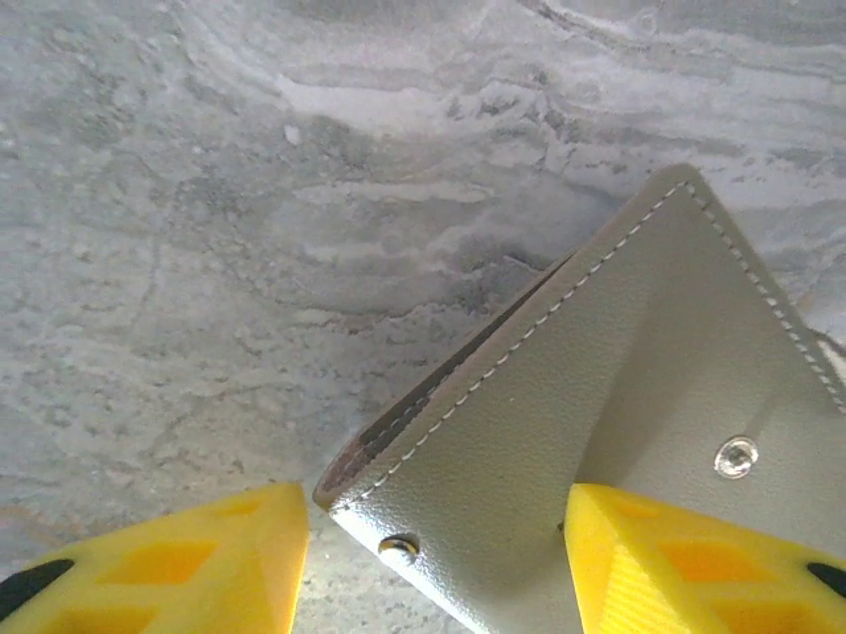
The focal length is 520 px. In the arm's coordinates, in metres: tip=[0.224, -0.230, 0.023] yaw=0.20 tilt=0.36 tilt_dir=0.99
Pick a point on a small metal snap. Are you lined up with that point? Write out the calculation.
Small metal snap: at (735, 458)
Going straight down, the gripper lands at: (436, 512)
Error right in the image ≈ 0.057 m
Error up in the image ≈ 0.006 m
Image right, in the arm's axes = (cos(yaw), sin(yaw)) = (cos(0.20), sin(0.20)) = (0.980, 0.199)
Image up, in the arm's axes = (-sin(yaw), cos(yaw)) = (-0.199, 0.980)
Move = error right × image right + error up × image up = 0.057 × (0.980, 0.199) + 0.006 × (-0.199, 0.980) = (0.055, 0.017) m
Goal = tip + move = (0.224, -0.230) + (0.055, 0.017) = (0.279, -0.213) m
Distance to move = √(0.055² + 0.017²) = 0.058 m
Lined up (within 0.02 m)? 0.058 ≥ 0.02, so no
